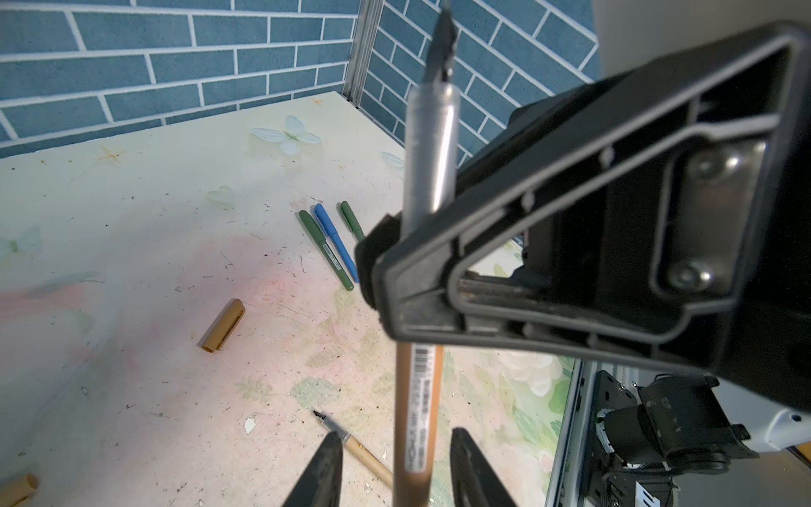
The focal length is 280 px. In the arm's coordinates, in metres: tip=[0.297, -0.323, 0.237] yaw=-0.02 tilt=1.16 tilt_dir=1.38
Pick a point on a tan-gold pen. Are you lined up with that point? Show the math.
Tan-gold pen: pixel (414, 408)
Where the gripper would land if it went straight down: (392, 442)
Offset right in the picture ≈ -0.001 m
Offset up in the picture ≈ 0.005 m
Picture right, in the arm's axes = (cos(yaw), sin(yaw)) = (cos(-0.02), sin(-0.02)) = (1.000, -0.020)
Picture up, in the arm's axes = (-sin(yaw), cos(yaw)) = (0.020, 1.000)
Move = offset right × picture right + offset up × picture up = -0.001 × (1.000, -0.020) + 0.005 × (0.020, 1.000) = (-0.001, 0.005) m
New position = tip + move = (0.297, -0.323) + (-0.001, 0.005) = (0.296, -0.318) m
Distance to move = √((-0.001)² + 0.005²) = 0.005 m
Lined up (within 0.02 m)? 0.005 < 0.02, so yes
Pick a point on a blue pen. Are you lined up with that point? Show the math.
Blue pen: pixel (336, 241)
Where the gripper would land if it went straight down: (392, 442)
Offset right in the picture ≈ -0.007 m
Offset up in the picture ≈ 0.276 m
Picture right, in the arm's axes = (cos(yaw), sin(yaw)) = (cos(-0.02), sin(-0.02)) = (1.000, -0.020)
Picture up, in the arm's axes = (-sin(yaw), cos(yaw)) = (0.020, 1.000)
Move = offset right × picture right + offset up × picture up = -0.007 × (1.000, -0.020) + 0.276 × (0.020, 1.000) = (-0.001, 0.276) m
New position = tip + move = (0.297, -0.323) + (-0.001, 0.276) = (0.296, -0.047) m
Distance to move = √((-0.001)² + 0.276²) = 0.276 m
Lined up (within 0.02 m)? 0.276 ≥ 0.02, so no
